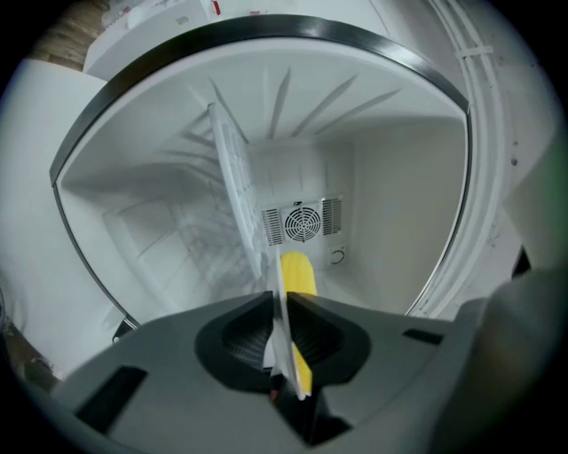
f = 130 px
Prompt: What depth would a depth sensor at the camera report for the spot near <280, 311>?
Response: 104 mm

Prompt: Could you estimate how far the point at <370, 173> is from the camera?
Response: 221 mm

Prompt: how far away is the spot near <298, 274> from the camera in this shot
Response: 151 mm

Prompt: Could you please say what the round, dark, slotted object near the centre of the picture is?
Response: A round fan grille

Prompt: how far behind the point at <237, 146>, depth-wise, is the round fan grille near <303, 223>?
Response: 168 mm

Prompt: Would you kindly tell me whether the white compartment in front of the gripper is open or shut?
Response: Open

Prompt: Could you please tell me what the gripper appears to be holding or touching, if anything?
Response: The gripper's jaws are around the edge of a thin white panel, with a yellow object right beside it.

